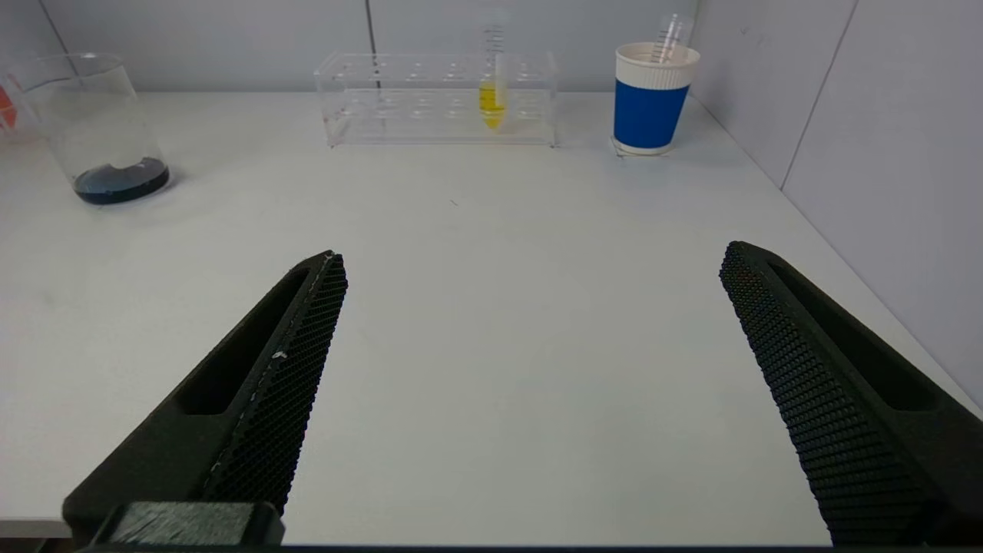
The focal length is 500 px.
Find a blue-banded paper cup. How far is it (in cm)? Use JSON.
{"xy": [653, 83], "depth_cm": 45.0}
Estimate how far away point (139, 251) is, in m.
0.372
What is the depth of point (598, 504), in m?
0.222
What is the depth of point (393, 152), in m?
0.508
